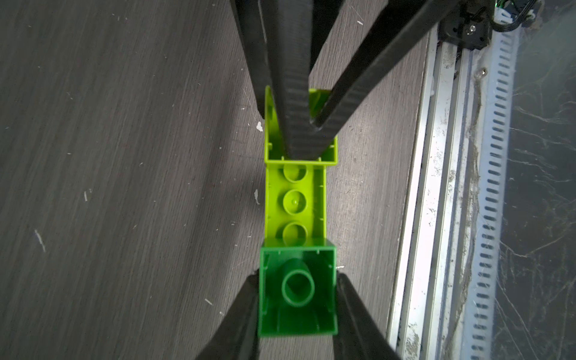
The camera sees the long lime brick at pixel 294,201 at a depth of 9.5 centimeters.
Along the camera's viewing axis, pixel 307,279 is 8.3 centimeters out.
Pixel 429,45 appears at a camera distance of 27.2 centimeters.
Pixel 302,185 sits 9.6 centimeters from the camera.
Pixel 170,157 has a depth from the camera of 21.9 centimeters.
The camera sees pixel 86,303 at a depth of 19.7 centimeters.
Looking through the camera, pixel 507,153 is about 26.5 centimeters away.
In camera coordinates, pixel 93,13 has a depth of 22.5 centimeters.
